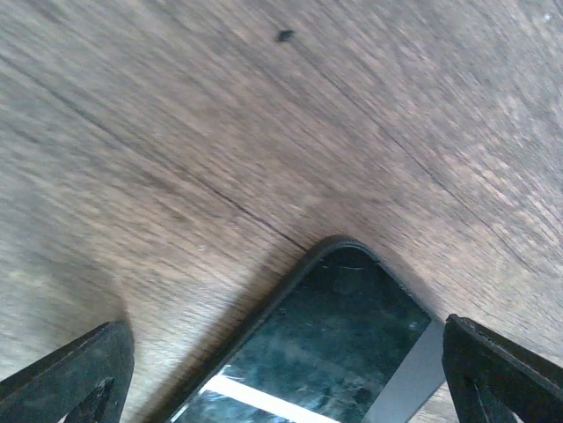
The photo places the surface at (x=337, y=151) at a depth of 4 in.
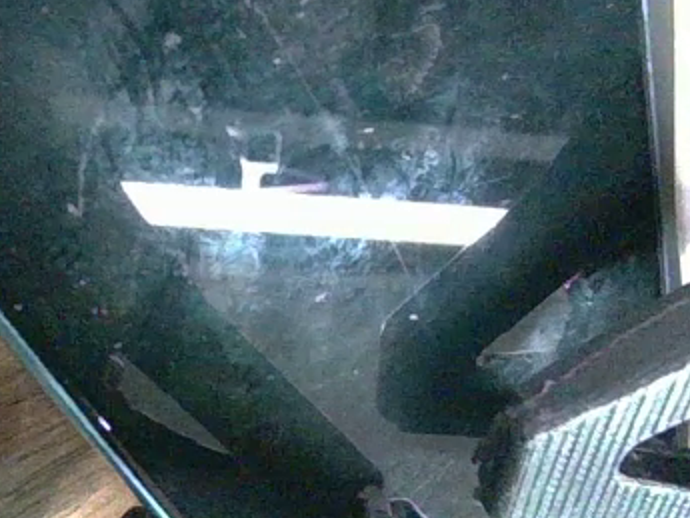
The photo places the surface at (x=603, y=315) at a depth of 4 in.
